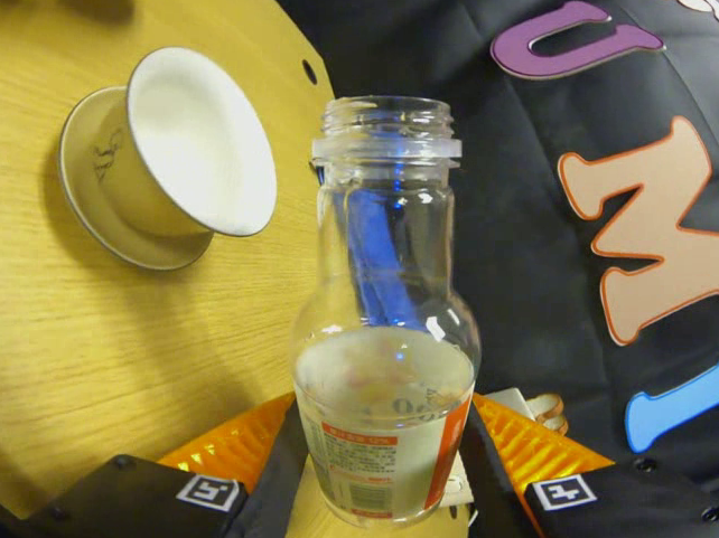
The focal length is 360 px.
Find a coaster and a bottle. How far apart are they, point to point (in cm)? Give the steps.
Coaster: at (136, 249), depth ≈ 13.5 cm
Bottle: at (384, 350), depth ≈ 8.9 cm
Gap across the image ≈ 11.8 cm
Depth gap = 13.5 - 8.9 = 4.6 cm
Total distance = √(gap across the image² + depth gap²) = √(11.8² + 4.6²) = 12.7 cm
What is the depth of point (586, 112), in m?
0.536
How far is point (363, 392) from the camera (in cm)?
8.6
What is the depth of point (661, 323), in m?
0.467
